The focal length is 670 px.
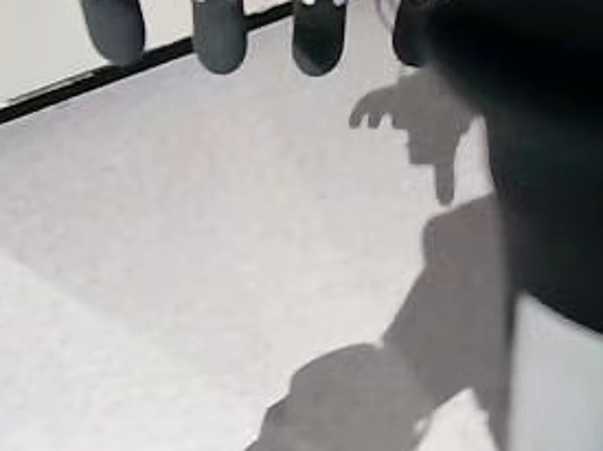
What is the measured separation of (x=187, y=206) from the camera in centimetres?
65.6

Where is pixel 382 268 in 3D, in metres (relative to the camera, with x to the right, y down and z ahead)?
(0.078, 0.042, 0.647)

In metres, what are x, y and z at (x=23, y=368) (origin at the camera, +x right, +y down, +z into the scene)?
(-0.247, 0.127, 0.578)

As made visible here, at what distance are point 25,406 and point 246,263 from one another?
0.235 m

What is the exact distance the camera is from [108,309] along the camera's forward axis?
0.607m

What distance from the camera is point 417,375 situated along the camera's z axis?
0.606 meters

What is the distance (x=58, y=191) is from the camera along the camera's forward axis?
25.56 inches

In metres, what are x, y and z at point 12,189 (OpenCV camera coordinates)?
(-0.280, -0.034, 0.646)

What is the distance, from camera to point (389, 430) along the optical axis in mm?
583

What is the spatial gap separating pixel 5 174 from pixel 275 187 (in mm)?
263

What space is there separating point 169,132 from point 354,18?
24.0cm

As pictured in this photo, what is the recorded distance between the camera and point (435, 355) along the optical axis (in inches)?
24.22

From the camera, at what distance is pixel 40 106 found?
684mm

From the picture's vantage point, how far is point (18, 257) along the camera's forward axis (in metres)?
0.619

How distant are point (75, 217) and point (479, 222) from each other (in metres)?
0.393

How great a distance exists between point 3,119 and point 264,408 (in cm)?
38.6

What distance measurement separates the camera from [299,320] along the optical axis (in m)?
0.618

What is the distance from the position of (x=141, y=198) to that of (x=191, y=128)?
0.092 meters
